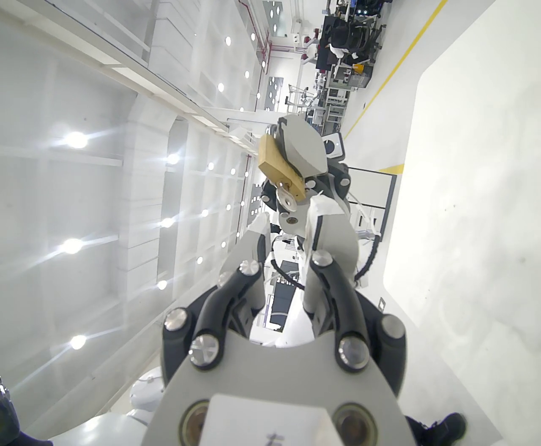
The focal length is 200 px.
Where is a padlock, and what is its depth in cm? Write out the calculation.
Pixel: (277, 164)
Opposite edges: (267, 178), (288, 163)
Size in pixels = √((288 - 267)² + (178 - 163)²) = 26 px
Physical size ≈ 1.9 cm
Distance = focal length · physical size / size in pixels = 200 · 1.9 / 26 = 14.6 cm
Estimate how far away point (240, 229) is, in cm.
691.7
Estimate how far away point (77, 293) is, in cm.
242.4
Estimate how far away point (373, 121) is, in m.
3.256
